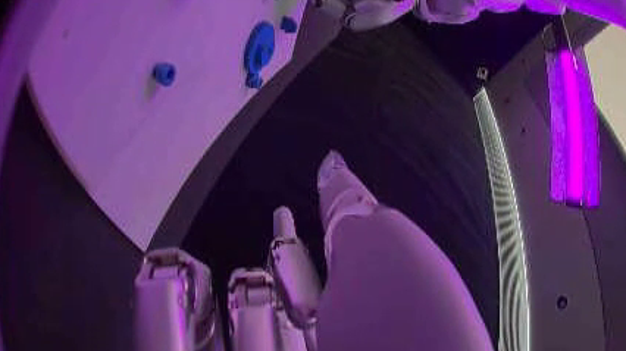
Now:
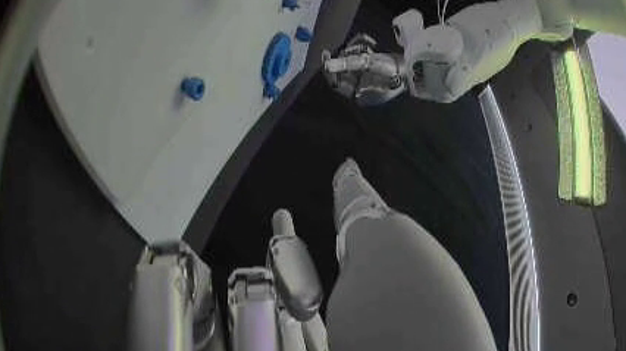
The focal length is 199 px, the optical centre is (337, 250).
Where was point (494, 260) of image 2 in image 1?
[484, 260]
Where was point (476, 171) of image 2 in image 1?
[468, 171]
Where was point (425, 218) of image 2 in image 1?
[414, 215]
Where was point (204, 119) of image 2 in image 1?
[181, 106]
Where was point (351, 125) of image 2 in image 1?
[342, 120]
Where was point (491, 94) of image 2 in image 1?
[486, 98]
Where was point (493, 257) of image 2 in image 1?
[482, 257]
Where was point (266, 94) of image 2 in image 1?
[249, 84]
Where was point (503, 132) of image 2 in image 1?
[496, 134]
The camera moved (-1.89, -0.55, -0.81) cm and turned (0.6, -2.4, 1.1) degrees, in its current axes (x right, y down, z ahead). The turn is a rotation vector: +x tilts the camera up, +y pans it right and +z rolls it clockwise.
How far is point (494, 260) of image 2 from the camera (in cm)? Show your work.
In image 1: (484, 260)
Lens distortion: too large to triangulate
Depth by eye ≈ 105.4 cm
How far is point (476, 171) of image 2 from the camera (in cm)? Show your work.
In image 1: (468, 171)
Lens distortion: too large to triangulate
Depth by eye ≈ 120.9 cm
